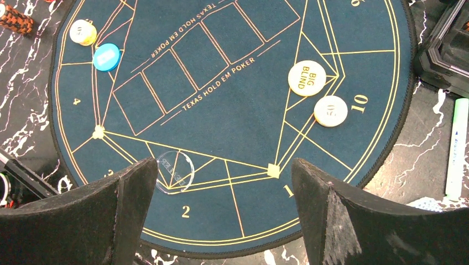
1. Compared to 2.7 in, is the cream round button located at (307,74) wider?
no
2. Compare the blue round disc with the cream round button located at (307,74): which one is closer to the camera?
the cream round button
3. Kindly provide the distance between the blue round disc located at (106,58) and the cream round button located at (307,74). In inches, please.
about 13.0 in
